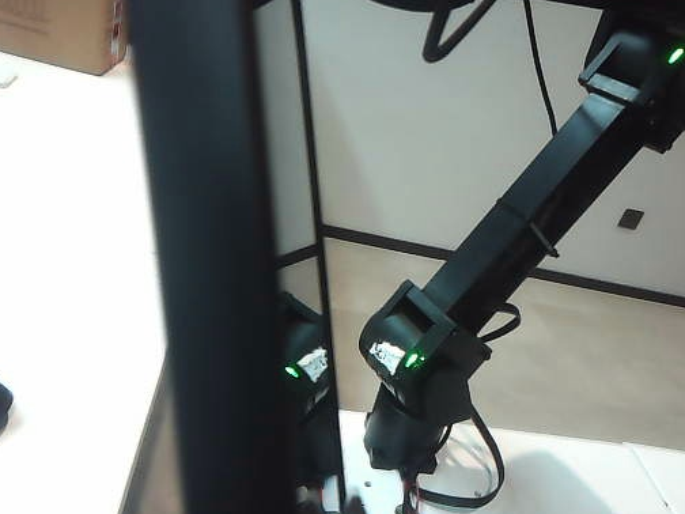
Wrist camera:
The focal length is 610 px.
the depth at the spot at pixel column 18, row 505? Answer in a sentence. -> From the lens, the spot at pixel column 18, row 505 is about 38.6 centimeters away.
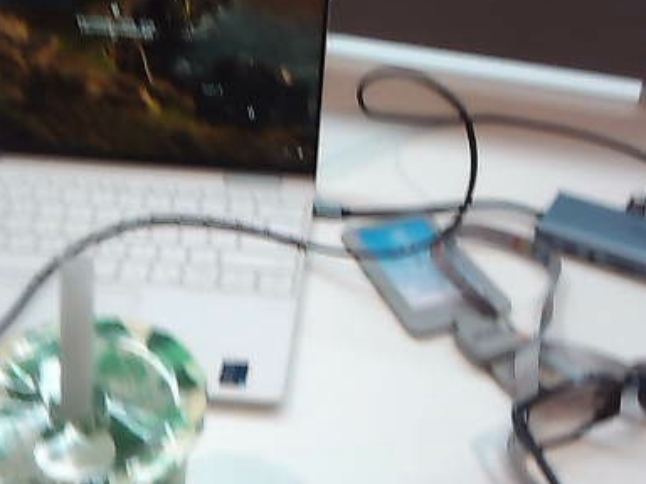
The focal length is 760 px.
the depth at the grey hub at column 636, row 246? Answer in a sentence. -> From the lens, the grey hub at column 636, row 246 is about 48.1 centimeters away.
